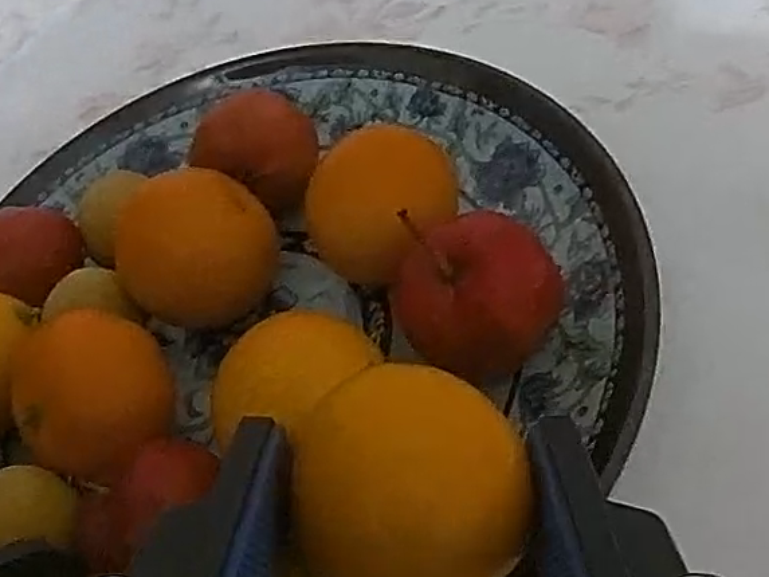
<question>If the camera were level and pointing due south, would the small yellowish round fruit at (19, 499) be toward the east or west?</question>
<answer>East.</answer>
<question>Poking the round orange fruit at (197, 239) so it drifts away from the small yellowish round fruit at (19, 499): left or right side, as the camera sees it?</question>
<answer>Left.</answer>
<question>If you spun the picture half a turn, which of the round orange fruit at (197, 239) or the small yellowish round fruit at (19, 499) would sit lower in the frame?</question>
<answer>The round orange fruit.</answer>
<question>Rejecting the object shown lower in the frame, which of the round orange fruit at (197, 239) or the small yellowish round fruit at (19, 499) would be chosen?</question>
<answer>The round orange fruit.</answer>
